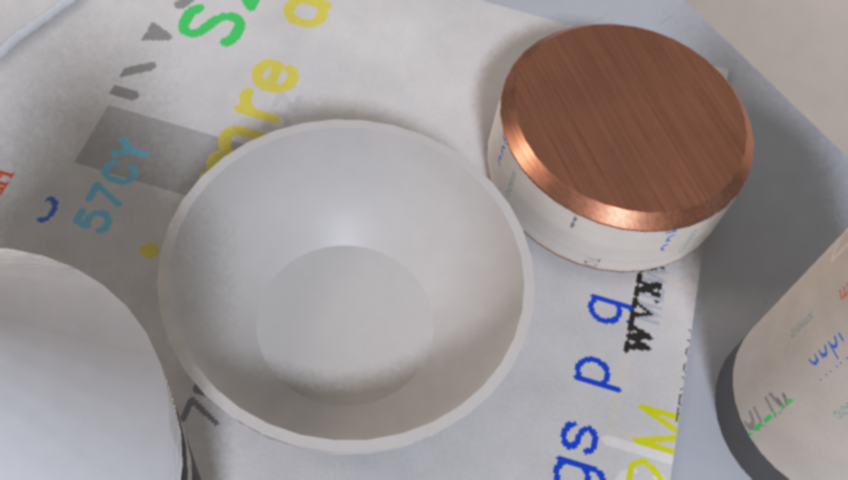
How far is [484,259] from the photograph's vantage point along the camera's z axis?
0.947 feet

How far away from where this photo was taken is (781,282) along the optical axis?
1.063 ft

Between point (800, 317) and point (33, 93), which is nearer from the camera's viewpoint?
point (800, 317)

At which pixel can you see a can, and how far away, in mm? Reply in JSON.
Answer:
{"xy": [618, 146], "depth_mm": 300}

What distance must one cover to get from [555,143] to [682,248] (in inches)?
2.18

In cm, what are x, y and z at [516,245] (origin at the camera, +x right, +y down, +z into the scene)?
(2.7, 0.2, 27.4)

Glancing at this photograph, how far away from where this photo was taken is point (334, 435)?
0.853 ft

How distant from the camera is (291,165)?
0.960 ft

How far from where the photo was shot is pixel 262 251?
0.972 feet

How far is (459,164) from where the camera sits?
28.5 centimetres

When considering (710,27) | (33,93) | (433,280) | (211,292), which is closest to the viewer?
(211,292)

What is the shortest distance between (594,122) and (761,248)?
0.262ft

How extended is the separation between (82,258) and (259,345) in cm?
6.5

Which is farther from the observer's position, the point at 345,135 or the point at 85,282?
the point at 345,135

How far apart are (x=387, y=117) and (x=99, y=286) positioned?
7.66 inches

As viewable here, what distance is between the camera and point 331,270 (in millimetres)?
302

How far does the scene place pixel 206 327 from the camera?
272mm

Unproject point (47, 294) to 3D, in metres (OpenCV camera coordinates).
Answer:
(-0.055, 0.008, 0.138)
